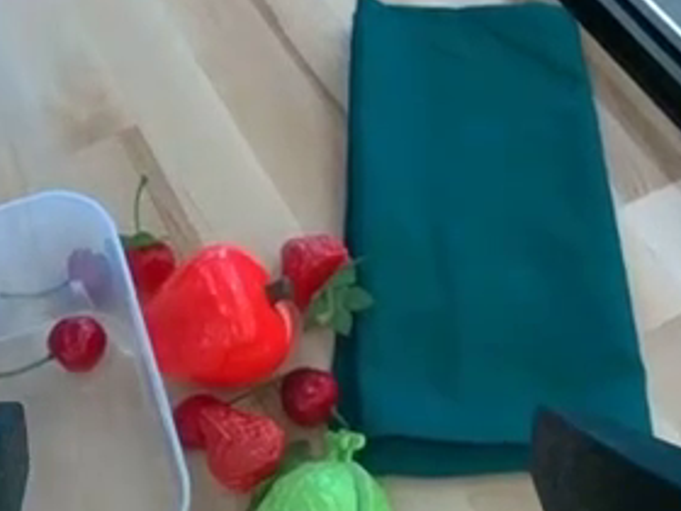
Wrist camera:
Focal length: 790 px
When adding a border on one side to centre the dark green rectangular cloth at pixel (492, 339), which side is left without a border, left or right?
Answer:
left
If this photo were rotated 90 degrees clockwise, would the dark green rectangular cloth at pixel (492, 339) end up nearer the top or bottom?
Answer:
bottom
